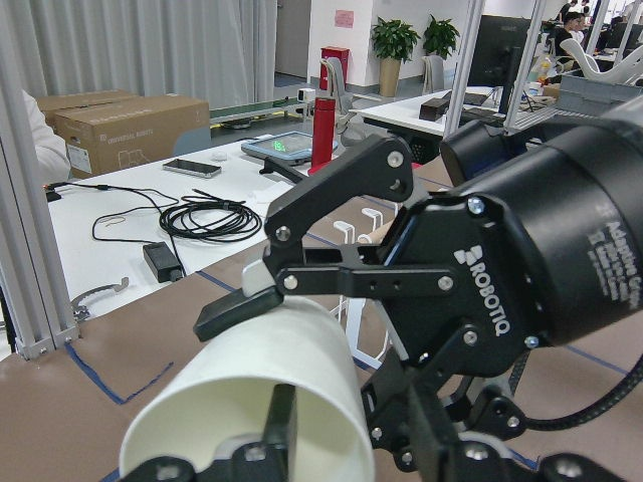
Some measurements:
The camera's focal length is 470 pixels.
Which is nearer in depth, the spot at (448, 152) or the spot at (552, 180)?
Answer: Of the two, the spot at (448, 152) and the spot at (552, 180), the one nearest the camera is the spot at (552, 180).
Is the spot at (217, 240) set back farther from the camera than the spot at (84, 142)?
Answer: no
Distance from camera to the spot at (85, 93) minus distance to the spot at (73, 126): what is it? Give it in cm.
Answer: Along the viewing axis, the spot at (85, 93) lies beyond the spot at (73, 126) by 54.4 cm.
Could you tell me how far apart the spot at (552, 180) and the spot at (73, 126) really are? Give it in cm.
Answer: The distance from the spot at (552, 180) to the spot at (73, 126) is 304.5 cm.
